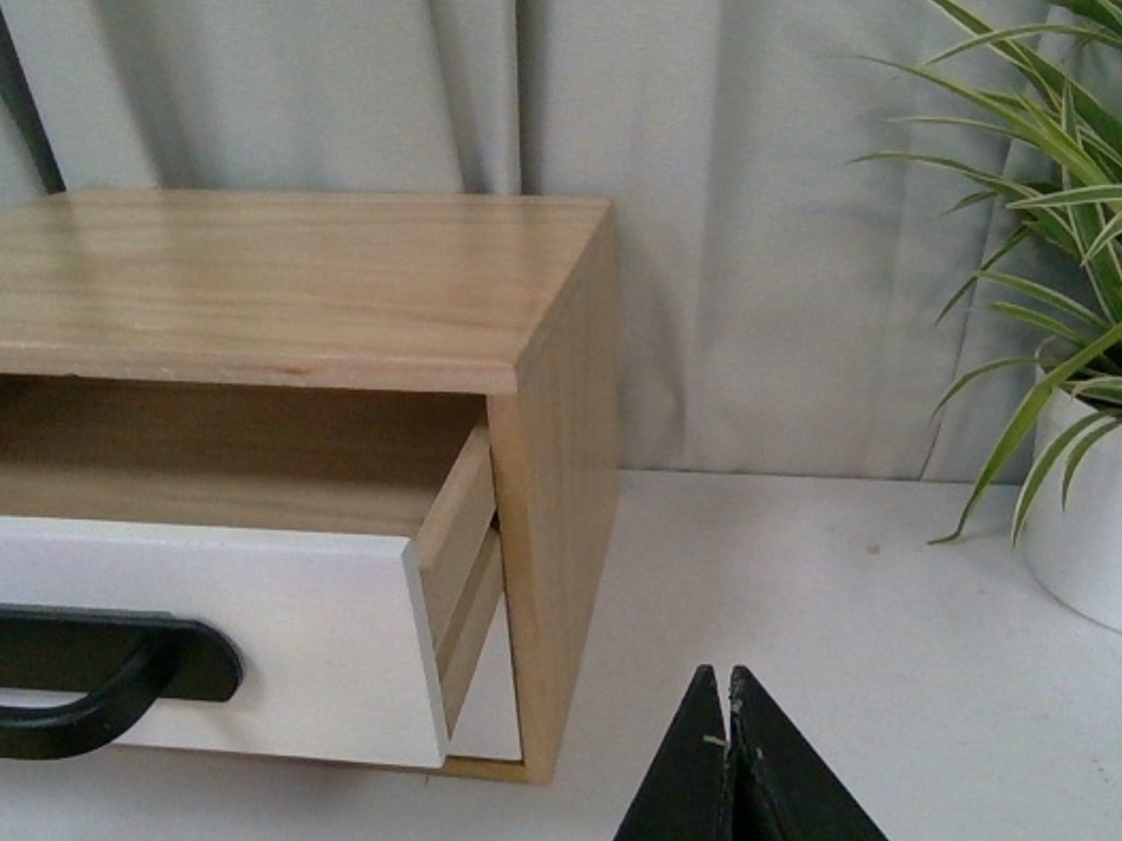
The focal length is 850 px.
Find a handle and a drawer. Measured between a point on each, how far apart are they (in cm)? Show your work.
Handle: pixel (77, 675), depth ≈ 23.6 cm
Drawer: pixel (311, 635), depth ≈ 22.8 cm
Difference in the image plane ≈ 7.1 cm
Depth difference = 23.6 - 22.8 = 0.8 cm
Distance = √(difference in the image plane² + depth difference²) = √(7.1² + 0.8²) = 7.1 cm
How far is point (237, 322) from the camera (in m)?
0.325
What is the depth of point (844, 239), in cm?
53.9
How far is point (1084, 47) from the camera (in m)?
0.449
